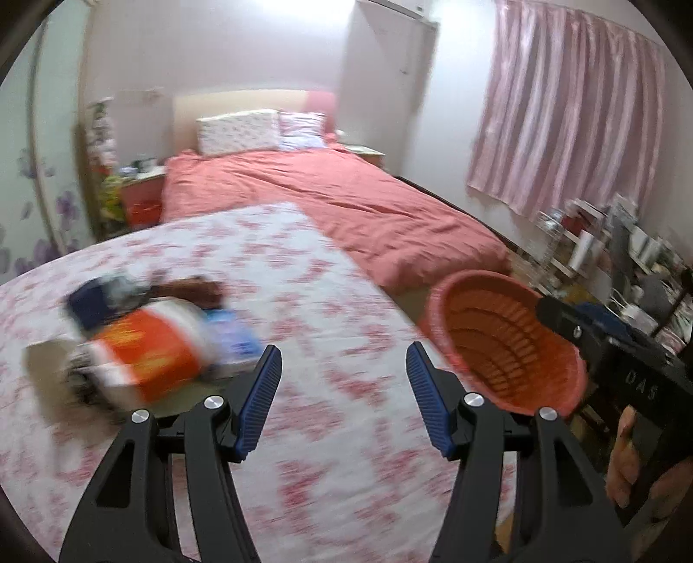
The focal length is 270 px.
The camera sees the surface at (232, 106) at a depth of one hundred seventy centimetres.
Of the two, the surface at (467, 127) and the surface at (513, 315), the one nearest the camera is the surface at (513, 315).
Between the surface at (470, 116) and the surface at (442, 385), the more distant from the lens is the surface at (470, 116).
Between the surface at (389, 370) and the surface at (468, 84), the object deeper in the scene is the surface at (468, 84).
As the crow flies, the surface at (232, 106) to the surface at (513, 315) is two hundred thirty-three centimetres.
